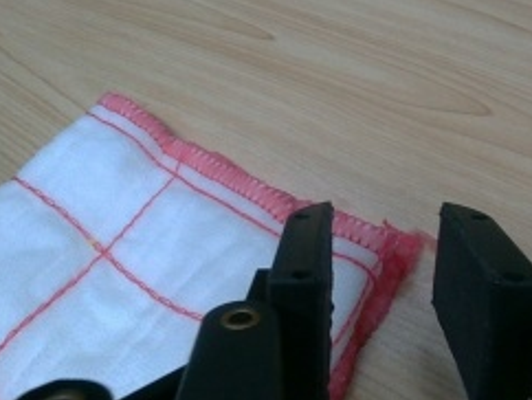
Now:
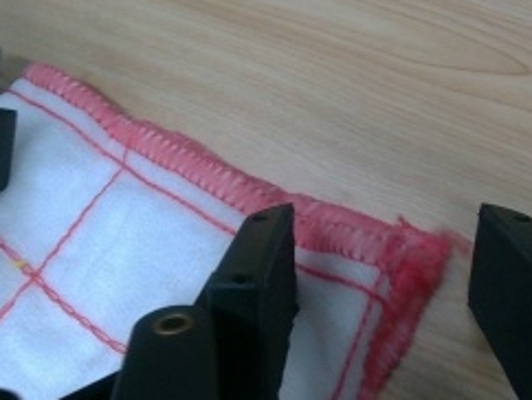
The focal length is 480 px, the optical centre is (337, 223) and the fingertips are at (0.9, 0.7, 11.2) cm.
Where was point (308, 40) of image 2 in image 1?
[319, 84]
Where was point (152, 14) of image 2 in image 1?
[197, 60]
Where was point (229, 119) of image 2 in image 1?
[254, 142]
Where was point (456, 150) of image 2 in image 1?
[429, 170]
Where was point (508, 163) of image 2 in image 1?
[469, 181]
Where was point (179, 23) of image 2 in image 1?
[217, 67]
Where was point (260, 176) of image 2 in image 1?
[276, 186]
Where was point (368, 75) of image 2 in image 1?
[364, 112]
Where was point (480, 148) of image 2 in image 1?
[448, 169]
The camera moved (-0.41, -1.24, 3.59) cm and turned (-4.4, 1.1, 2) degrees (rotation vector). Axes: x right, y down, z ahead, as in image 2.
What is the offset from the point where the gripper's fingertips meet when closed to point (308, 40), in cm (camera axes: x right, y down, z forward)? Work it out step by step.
Match in image 1: (319, 84)
Lens distortion: small
With the camera's turn undone = (319, 84) rotated by (4.4, -1.1, -2) degrees = (304, 44)
Disparity in x = 304 - 308 = -4 px, too small to triangulate
Estimated depth ~ 15.0 cm
Right of the camera = (x - centre x) * depth / focal length = (308 - 337) * 15.0 / 480 = -0.9 cm
Down from the camera = (y - centre y) * depth / focal length = (40 - 223) * 15.0 / 480 = -5.7 cm
From the fingertips = (right, down, depth) - fingertips = (-0.9, -5.7, 15.0) - (0.9, 0.7, 11.2) = (-1.8, -6.4, 3.8) cm
If I closed now, would that point be between the fingertips? no
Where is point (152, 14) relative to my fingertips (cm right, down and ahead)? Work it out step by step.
Match in image 1: (197, 60)
Lens distortion: small
With the camera's turn undone = (197, 60) rotated by (4.4, -1.1, -2) degrees = (176, 22)
Disparity in x = 176 - 152 = 24 px
Pixels from centre = 176 - 337 = -161 px
Depth = (focal length * move right - pixels from centre * move ahead) / disparity = (480 * (-0.41) - (-161) * 3.59) / 24 = (-196.8 - (-577.99)) / 24 = 381.19 / 24 = 15.9 cm
Right of the camera = (x - centre x) * depth / focal length = (152 - 337) * 15.9 / 480 = -6.1 cm
Down from the camera = (y - centre y) * depth / focal length = (14 - 223) * 15.9 / 480 = -6.9 cm
From the fingertips = (right, down, depth) - fingertips = (-6.1, -6.9, 15.9) - (0.9, 0.7, 11.2) = (-7.0, -7.6, 4.7) cm
If I closed now, would that point be between the fingertips? no
